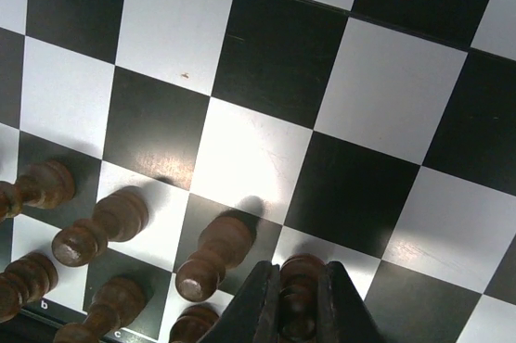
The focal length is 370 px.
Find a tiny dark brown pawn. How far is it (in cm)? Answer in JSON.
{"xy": [225, 243], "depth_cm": 10.5}
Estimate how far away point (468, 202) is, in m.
0.101
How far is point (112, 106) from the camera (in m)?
0.112
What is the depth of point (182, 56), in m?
0.104
